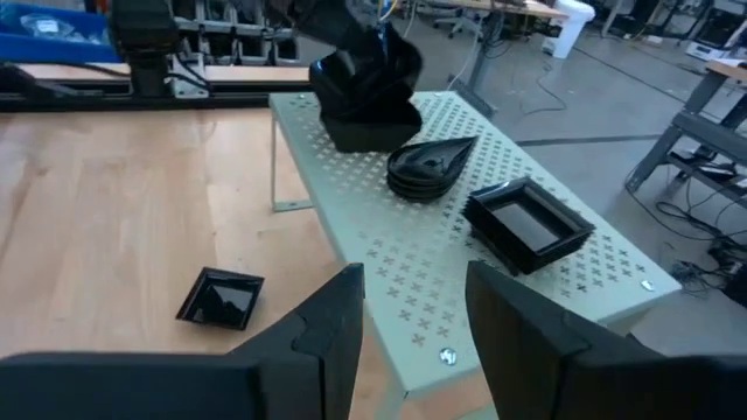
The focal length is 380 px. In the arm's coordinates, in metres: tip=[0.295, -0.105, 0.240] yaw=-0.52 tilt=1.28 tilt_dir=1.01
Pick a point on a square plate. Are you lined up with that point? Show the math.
Square plate: pixel (528, 223)
Where the gripper would land, going straight down: below the image
Gap right in the image ≈ 0.098 m
Gap up in the image ≈ 0.115 m
Image right, in the arm's axes = (cos(yaw), sin(yaw)) = (cos(-0.52), sin(-0.52)) = (0.868, -0.497)
Image up, in the arm's axes = (-sin(yaw), cos(yaw)) = (0.497, 0.868)
Move = gap right × image right + gap up × image up = 0.098 × (0.868, -0.497) + 0.115 × (0.497, 0.868) = (0.142, 0.051) m
Target = tip + move = (0.295, -0.105) + (0.142, 0.051) = (0.437, -0.054) m
Distance to move = √(0.142² + 0.051²) = 0.151 m
Lined up (within 0.02 m)? 0.151 ≥ 0.02, so no
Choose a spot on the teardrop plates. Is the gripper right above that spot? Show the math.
Teardrop plates: pixel (428, 167)
Where the gripper would land, going straight down: below the image
Gap right in the image ≈ 0.041 m
Gap up in the image ≈ 0.179 m
Image right, in the arm's axes = (cos(yaw), sin(yaw)) = (cos(-0.52), sin(-0.52)) = (0.868, -0.497)
Image up, in the arm's axes = (-sin(yaw), cos(yaw)) = (0.497, 0.868)
Move = gap right × image right + gap up × image up = 0.041 × (0.868, -0.497) + 0.179 × (0.497, 0.868) = (0.125, 0.135) m
Target = tip + move = (0.295, -0.105) + (0.125, 0.135) = (0.420, 0.030) m
Distance to move = √(0.125² + 0.135²) = 0.184 m
Lined up (within 0.02 m)? 0.184 ≥ 0.02, so no
